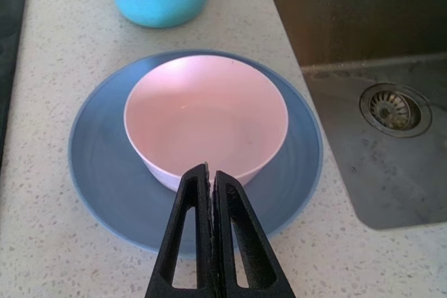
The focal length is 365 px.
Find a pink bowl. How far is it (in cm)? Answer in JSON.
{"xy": [205, 115], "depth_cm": 30.6}
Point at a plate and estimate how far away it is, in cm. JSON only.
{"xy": [103, 174], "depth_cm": 26.9}
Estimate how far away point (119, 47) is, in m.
0.360
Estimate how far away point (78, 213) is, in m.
0.272
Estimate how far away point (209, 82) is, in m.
0.297
